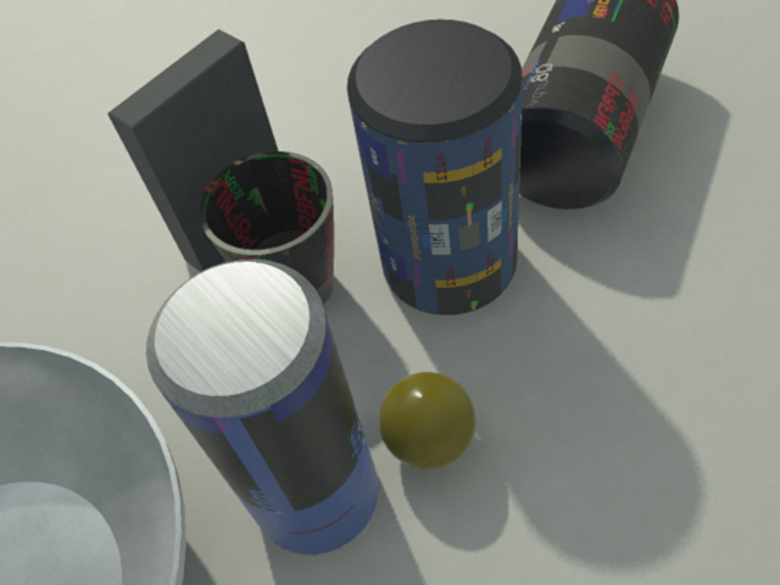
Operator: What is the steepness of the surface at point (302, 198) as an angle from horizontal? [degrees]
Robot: 81°
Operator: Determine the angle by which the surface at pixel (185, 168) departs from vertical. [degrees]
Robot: 0°
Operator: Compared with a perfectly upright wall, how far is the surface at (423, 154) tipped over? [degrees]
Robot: 0°
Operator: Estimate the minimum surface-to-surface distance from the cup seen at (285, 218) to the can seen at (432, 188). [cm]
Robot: 1.4 cm
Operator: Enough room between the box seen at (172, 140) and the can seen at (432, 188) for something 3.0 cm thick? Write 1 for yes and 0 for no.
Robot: 1
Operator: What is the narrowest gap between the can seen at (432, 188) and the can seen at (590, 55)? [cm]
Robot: 1.4 cm
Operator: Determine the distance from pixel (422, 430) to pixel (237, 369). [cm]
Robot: 11.0 cm
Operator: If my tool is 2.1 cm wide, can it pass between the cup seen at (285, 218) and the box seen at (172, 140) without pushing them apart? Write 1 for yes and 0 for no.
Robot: 0
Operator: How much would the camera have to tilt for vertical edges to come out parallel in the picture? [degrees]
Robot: 55°
